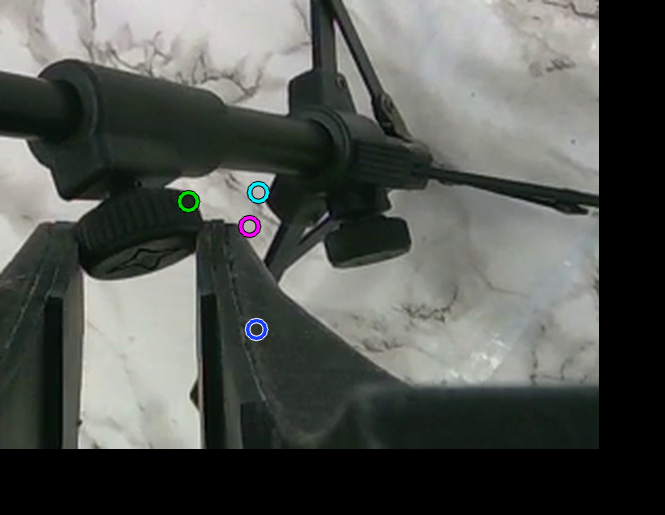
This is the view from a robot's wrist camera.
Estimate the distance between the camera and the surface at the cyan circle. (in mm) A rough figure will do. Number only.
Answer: 300
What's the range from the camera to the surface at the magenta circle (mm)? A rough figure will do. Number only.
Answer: 303
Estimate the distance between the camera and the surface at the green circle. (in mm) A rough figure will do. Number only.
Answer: 137
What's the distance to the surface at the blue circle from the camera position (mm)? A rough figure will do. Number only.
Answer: 95
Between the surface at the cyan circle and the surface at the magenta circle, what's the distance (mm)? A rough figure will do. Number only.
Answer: 13
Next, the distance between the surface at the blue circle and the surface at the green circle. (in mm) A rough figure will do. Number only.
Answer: 47
